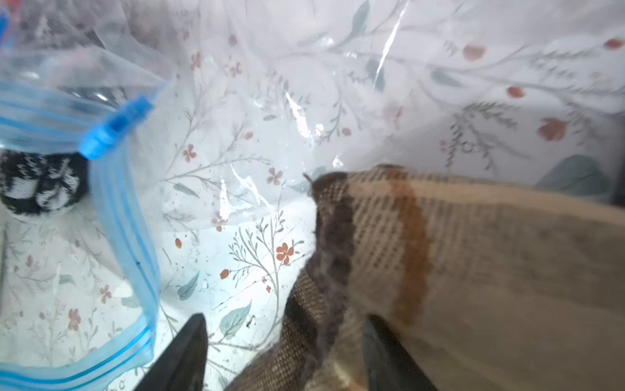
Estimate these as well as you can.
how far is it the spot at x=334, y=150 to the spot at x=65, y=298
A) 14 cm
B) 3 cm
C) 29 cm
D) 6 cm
C
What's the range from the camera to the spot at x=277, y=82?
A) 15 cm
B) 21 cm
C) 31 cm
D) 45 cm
B
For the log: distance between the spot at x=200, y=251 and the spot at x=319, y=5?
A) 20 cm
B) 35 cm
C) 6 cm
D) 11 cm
A
